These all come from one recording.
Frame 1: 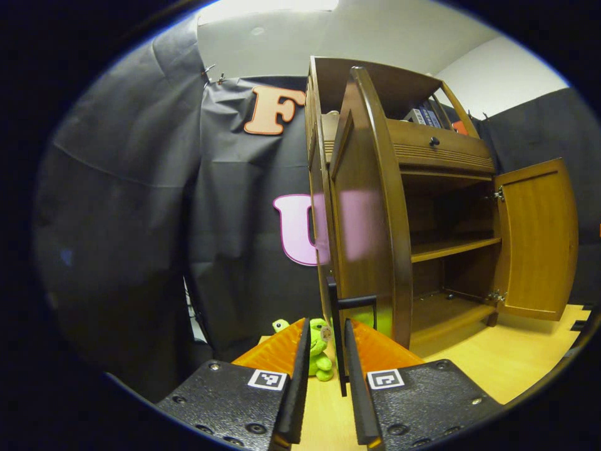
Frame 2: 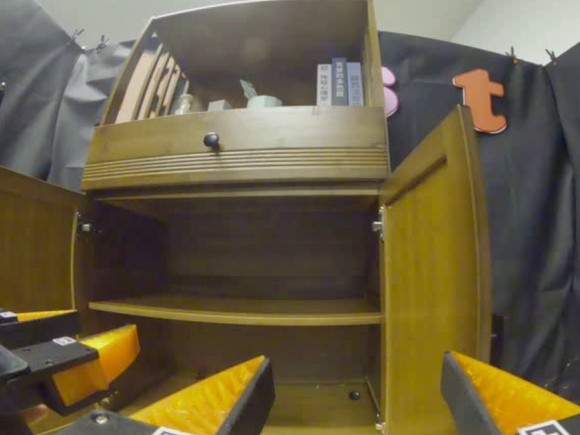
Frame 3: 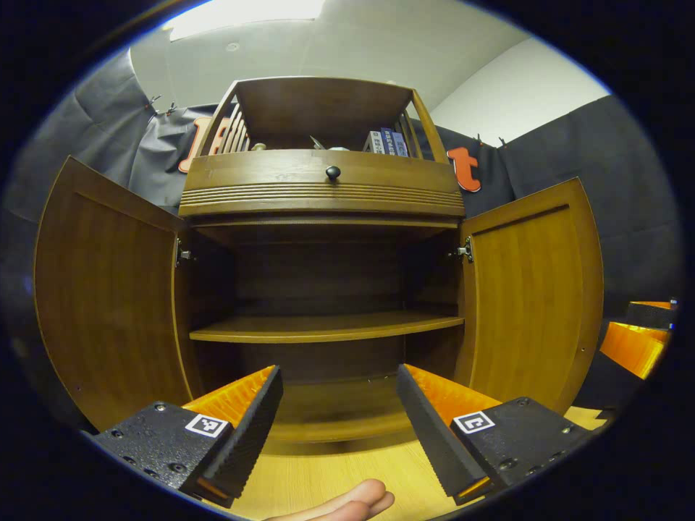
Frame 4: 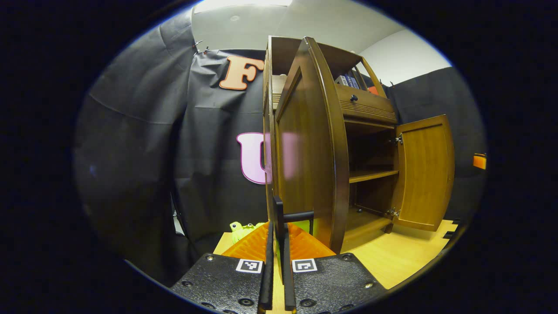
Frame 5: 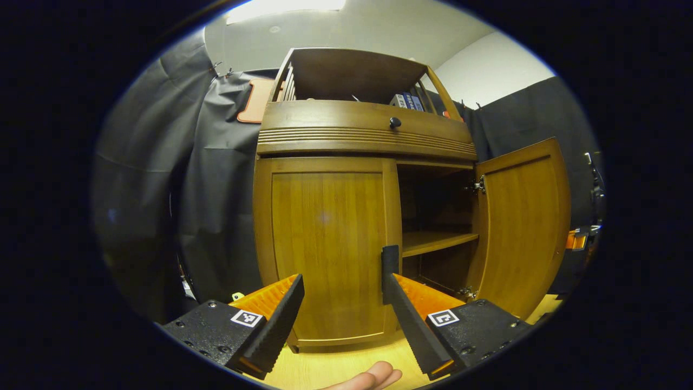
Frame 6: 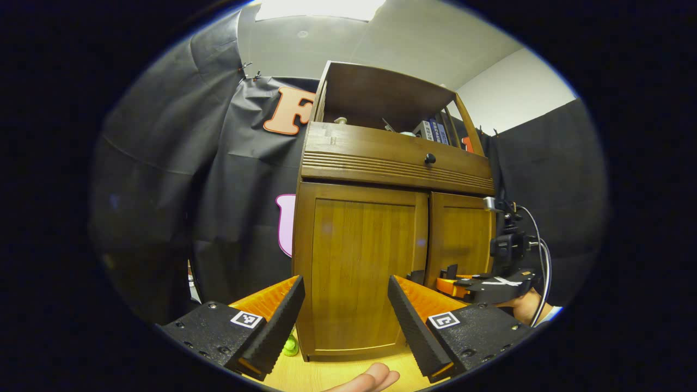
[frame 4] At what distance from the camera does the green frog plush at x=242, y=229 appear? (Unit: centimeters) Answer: The camera is 41.0 centimetres from the green frog plush at x=242, y=229.
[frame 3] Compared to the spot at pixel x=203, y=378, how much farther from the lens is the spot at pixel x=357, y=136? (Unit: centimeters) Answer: Something like 43.4 centimetres.
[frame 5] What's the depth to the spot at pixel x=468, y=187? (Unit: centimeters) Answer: That's 40.1 centimetres.
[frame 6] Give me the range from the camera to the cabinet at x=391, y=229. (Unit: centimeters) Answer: Its depth is about 31.7 centimetres.
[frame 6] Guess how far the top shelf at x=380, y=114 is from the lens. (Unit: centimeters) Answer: It's roughly 72.6 centimetres from the lens.
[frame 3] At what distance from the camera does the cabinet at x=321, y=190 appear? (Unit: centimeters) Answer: It's roughly 35.8 centimetres from the lens.
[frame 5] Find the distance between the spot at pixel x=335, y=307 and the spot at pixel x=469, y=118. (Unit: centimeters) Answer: ~140.3 centimetres
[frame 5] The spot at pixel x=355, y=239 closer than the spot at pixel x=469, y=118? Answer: yes
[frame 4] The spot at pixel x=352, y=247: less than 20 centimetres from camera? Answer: no
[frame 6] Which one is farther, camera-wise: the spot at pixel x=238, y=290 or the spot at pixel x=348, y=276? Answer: It would be the spot at pixel x=238, y=290.
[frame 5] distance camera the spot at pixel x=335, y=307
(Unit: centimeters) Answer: The spot at pixel x=335, y=307 sits about 26.3 centimetres away.
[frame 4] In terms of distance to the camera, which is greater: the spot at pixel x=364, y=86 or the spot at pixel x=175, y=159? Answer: The spot at pixel x=364, y=86 is further away.
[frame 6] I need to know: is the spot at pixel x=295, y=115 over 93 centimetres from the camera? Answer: no
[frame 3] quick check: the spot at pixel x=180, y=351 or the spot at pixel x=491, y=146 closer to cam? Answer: The spot at pixel x=180, y=351, I think.
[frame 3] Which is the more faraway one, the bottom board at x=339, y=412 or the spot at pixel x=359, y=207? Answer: It's the bottom board at x=339, y=412.
